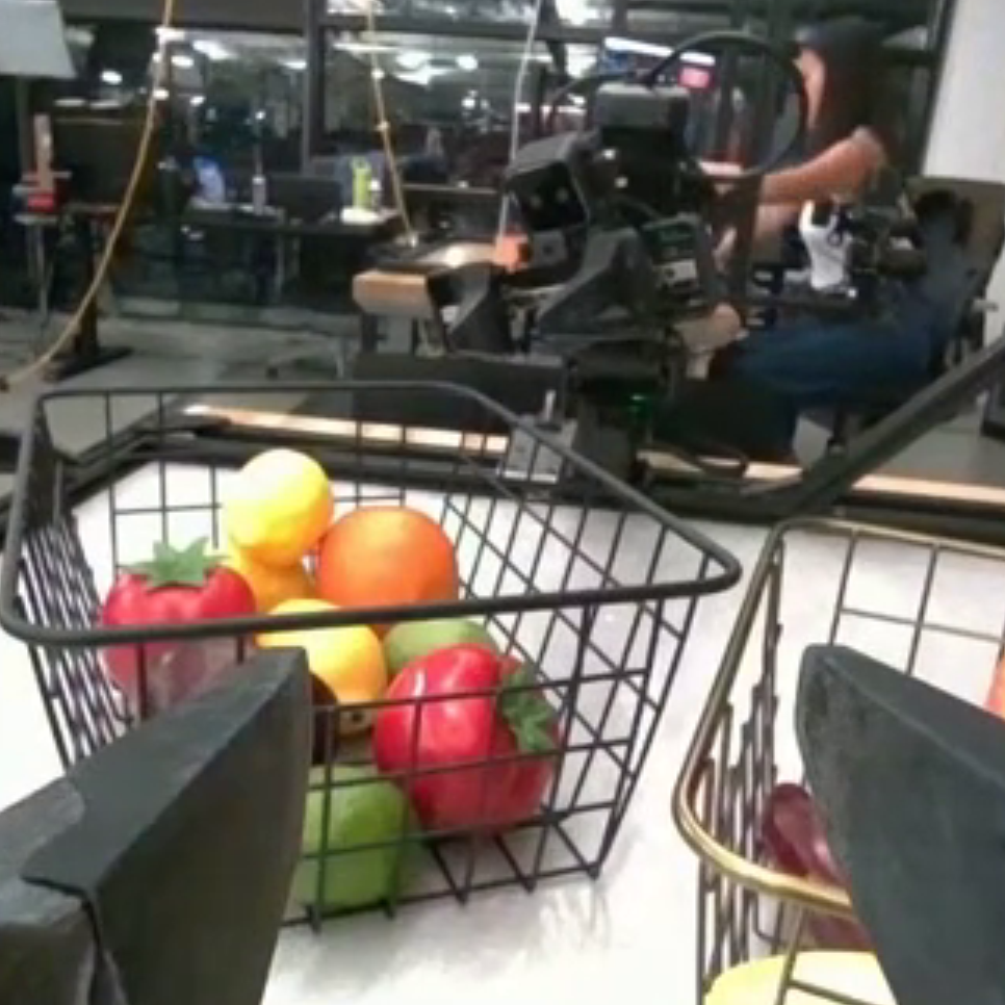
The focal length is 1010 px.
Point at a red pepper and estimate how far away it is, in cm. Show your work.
Location: (463, 741)
Edge pixels: (408, 664), (528, 820)
Span in the image = √((528 − 408)² + (820 − 664)²) = 197 px
Real span ≈ 7.0 cm
Distance from the camera = focal length × real span ÷ span in the image = 1010 × 7.0 ÷ 197 = 35.9 cm
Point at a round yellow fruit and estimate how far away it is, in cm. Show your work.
Location: (282, 497)
Edge pixels: (236, 548), (318, 466)
Span in the image = √((318 − 236)² + (548 − 466)²) = 116 px
Real span ≈ 5.5 cm
Distance from the camera = focal length × real span ÷ span in the image = 1010 × 5.5 ÷ 116 = 47.9 cm
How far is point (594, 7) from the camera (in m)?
4.320
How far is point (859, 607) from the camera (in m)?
0.614
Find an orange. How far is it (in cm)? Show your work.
Location: (385, 560)
Edge pixels: (316, 557), (454, 557)
Span in the image = 454 − 316 = 138 px
Real span ≈ 6.3 cm
Distance from the camera = focal length × real span ÷ span in the image = 1010 × 6.3 ÷ 138 = 46.1 cm
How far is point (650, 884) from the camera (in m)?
0.368
